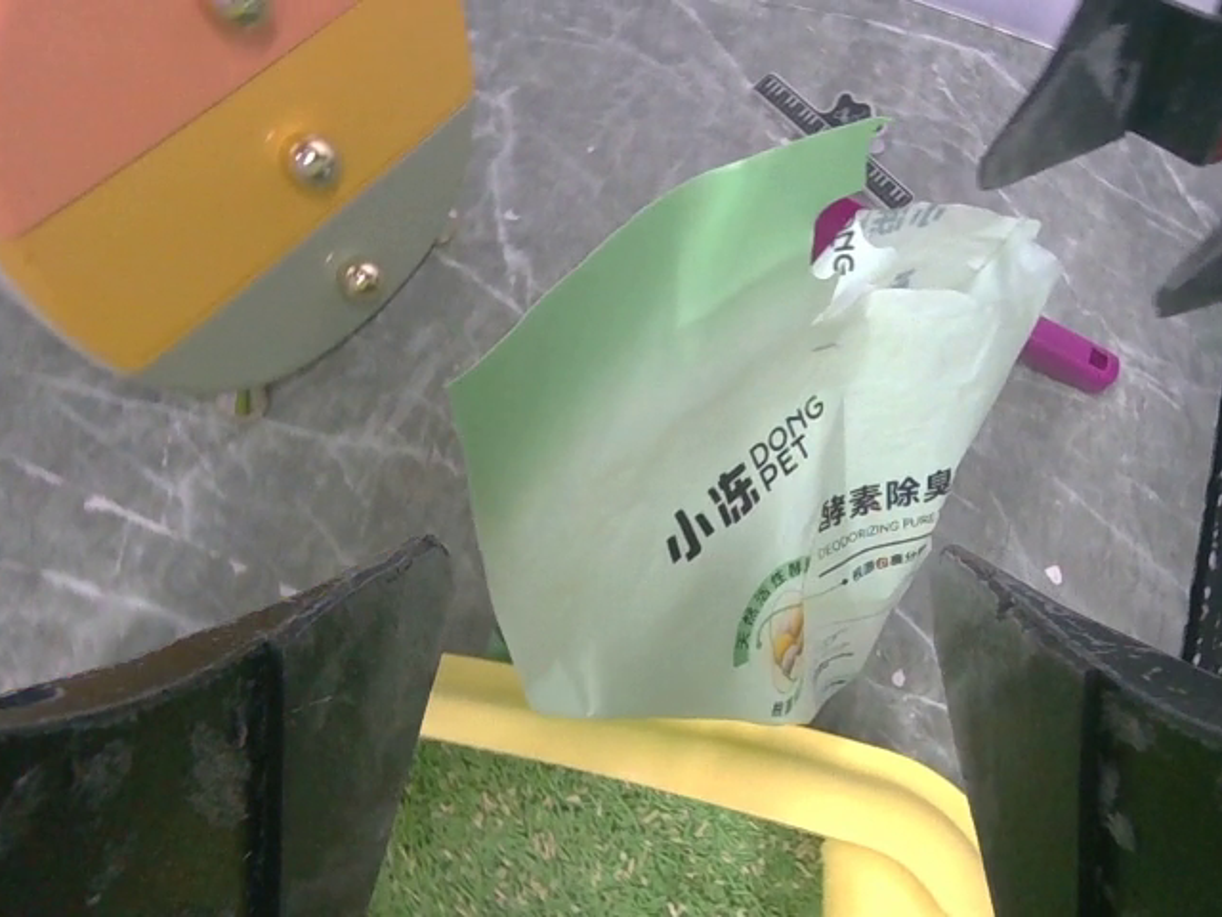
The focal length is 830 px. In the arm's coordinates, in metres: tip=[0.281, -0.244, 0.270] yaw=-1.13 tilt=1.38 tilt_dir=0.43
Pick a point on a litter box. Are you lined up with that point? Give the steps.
Litter box: at (787, 774)
Going straight down, the gripper lands at: (679, 664)
Gap right in the image: about 0.040 m
Gap up in the image: about -0.016 m
Image right, in the arm's axes = (cos(yaw), sin(yaw)) = (cos(-1.13), sin(-1.13)) = (0.427, -0.904)
Image up, in the arm's axes = (-sin(yaw), cos(yaw)) = (0.904, 0.427)
Move = gap right * image right + gap up * image up = 0.040 * (0.427, -0.904) + (-0.016) * (0.904, 0.427) = (0.003, -0.043) m
New position = tip + move = (0.281, -0.244) + (0.003, -0.043) = (0.284, -0.287) m
Length of the move = sqrt(0.003^2 + (-0.043)^2) = 0.043 m
Lined up (within 0.02 m)? 0.043 >= 0.02, so no
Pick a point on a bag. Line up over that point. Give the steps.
Bag: at (720, 411)
Going straight down, the gripper lands at: (679, 664)
Gap right in the image: about 0.009 m
Gap up in the image: about 0.058 m
Image right, in the arm's axes = (cos(yaw), sin(yaw)) = (cos(-1.13), sin(-1.13)) = (0.427, -0.904)
Image up, in the arm's axes = (-sin(yaw), cos(yaw)) = (0.904, 0.427)
Move = gap right * image right + gap up * image up = 0.009 * (0.427, -0.904) + 0.058 * (0.904, 0.427) = (0.056, 0.017) m
New position = tip + move = (0.281, -0.244) + (0.056, 0.017) = (0.337, -0.227) m
Length of the move = sqrt(0.056^2 + 0.017^2) = 0.059 m
Already lined up (within 0.02 m)? 0.059 >= 0.02, so no
